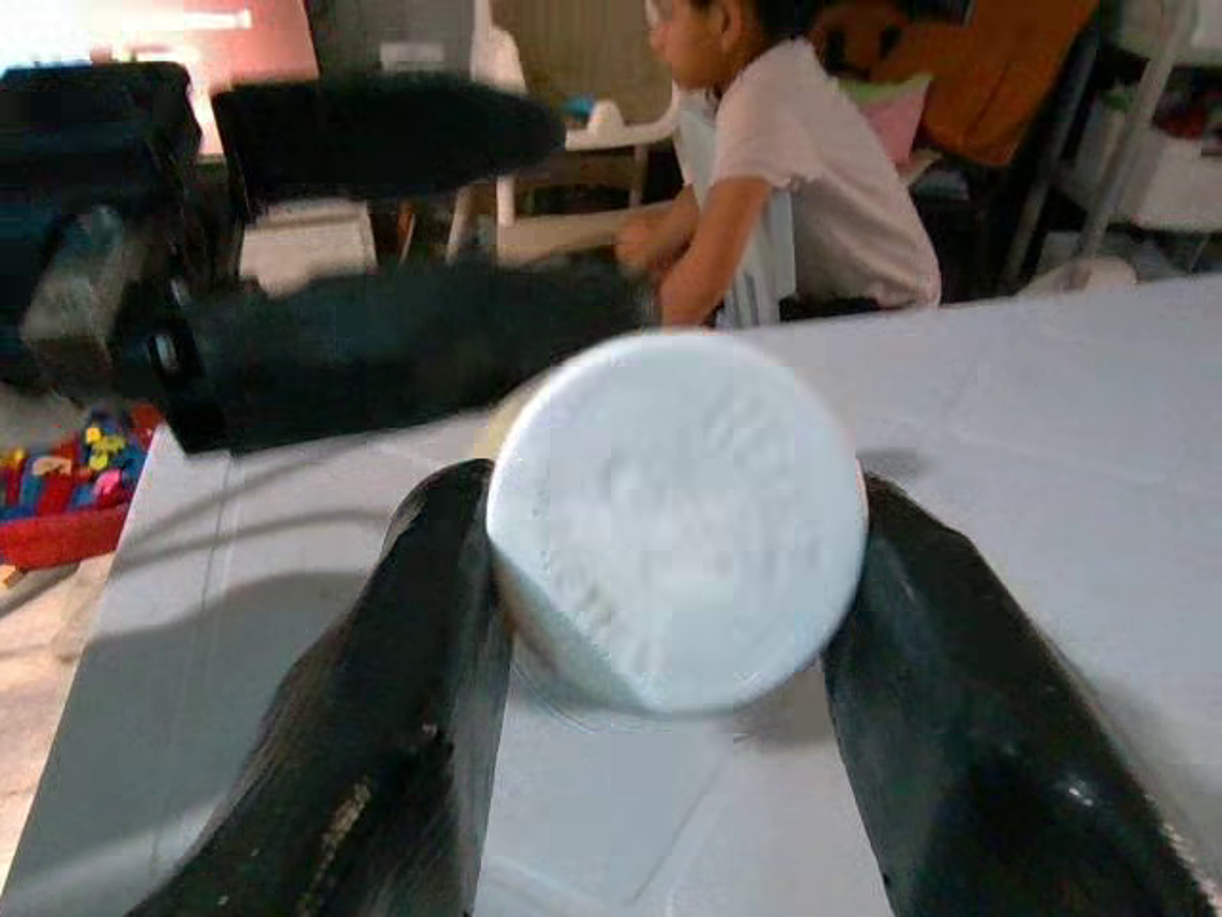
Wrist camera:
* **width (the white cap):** 3.9 cm
